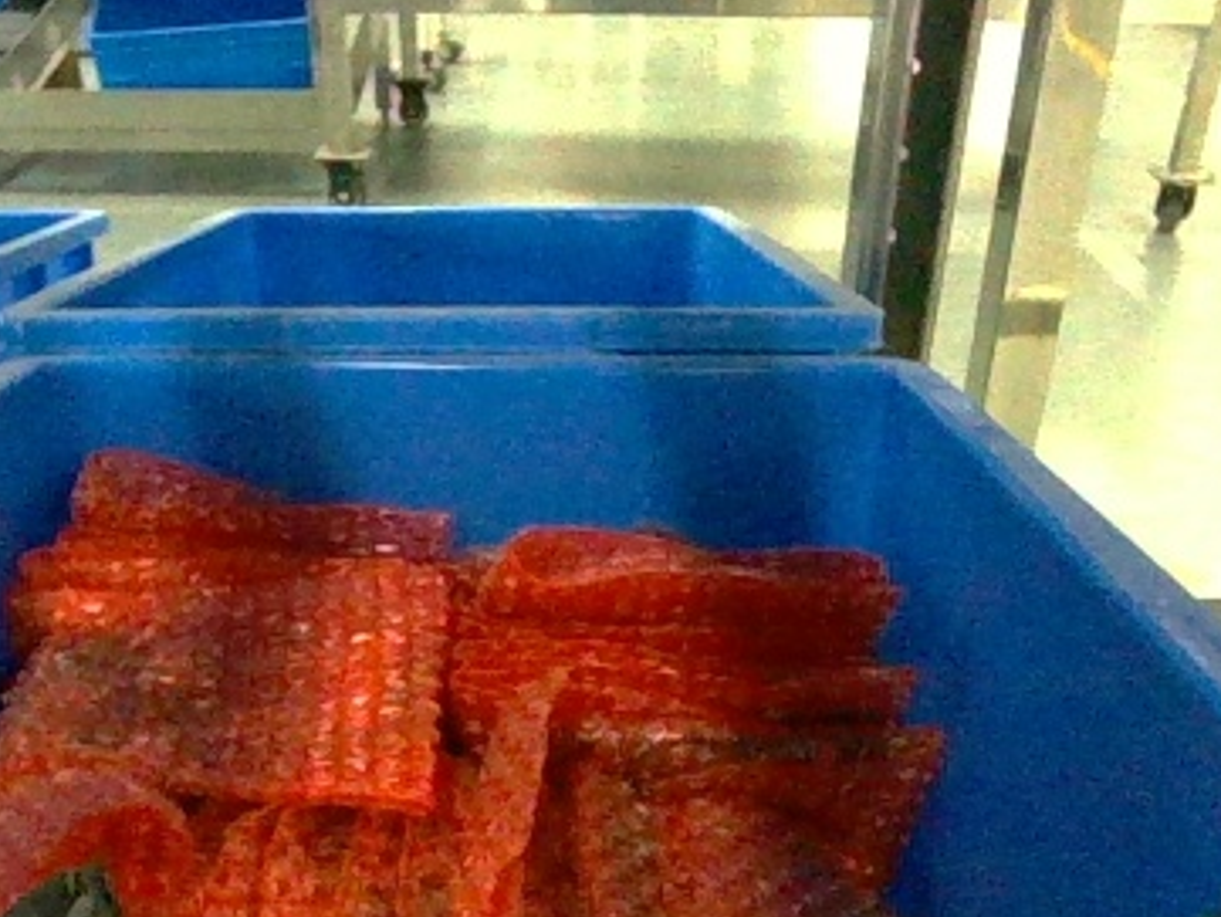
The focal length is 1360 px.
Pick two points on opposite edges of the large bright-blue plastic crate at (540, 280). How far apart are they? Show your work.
Real size ≈ 34.9 cm
Opposite edges: (51, 288), (819, 276)
Size in pixels = √((819 − 51)² + (288 − 276)²) = 768 px
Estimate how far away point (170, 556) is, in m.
0.468
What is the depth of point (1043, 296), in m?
0.775
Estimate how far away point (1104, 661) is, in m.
0.298
